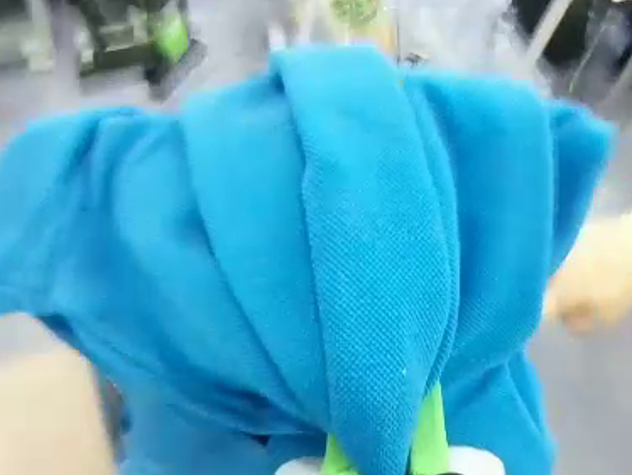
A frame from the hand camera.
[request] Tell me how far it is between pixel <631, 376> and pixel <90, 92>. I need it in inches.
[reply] 78.3
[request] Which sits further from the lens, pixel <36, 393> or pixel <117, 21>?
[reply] pixel <117, 21>
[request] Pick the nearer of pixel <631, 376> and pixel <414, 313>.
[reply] pixel <414, 313>
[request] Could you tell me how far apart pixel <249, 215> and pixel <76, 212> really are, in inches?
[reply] 1.9
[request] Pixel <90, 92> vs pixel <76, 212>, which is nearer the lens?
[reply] pixel <76, 212>
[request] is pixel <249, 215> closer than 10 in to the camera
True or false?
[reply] True.
